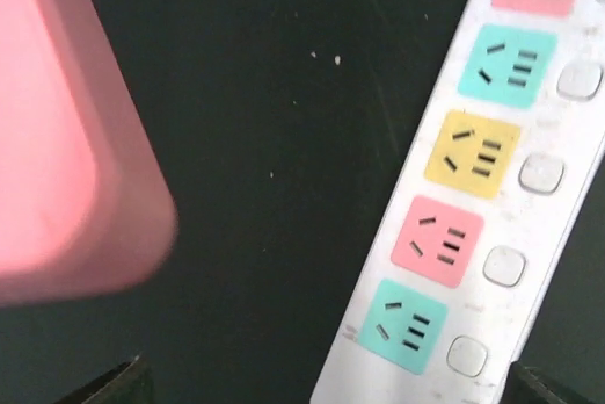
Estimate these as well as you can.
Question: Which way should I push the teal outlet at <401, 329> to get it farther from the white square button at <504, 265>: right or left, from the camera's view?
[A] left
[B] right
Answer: [A] left

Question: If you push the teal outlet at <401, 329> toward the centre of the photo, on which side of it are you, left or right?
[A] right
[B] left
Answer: [A] right

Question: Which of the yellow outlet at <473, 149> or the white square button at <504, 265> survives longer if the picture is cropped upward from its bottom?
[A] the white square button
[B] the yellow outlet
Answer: [B] the yellow outlet

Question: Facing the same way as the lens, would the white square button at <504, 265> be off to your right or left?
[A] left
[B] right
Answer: [B] right

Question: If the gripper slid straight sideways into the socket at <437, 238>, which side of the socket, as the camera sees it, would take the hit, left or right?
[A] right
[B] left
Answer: [B] left

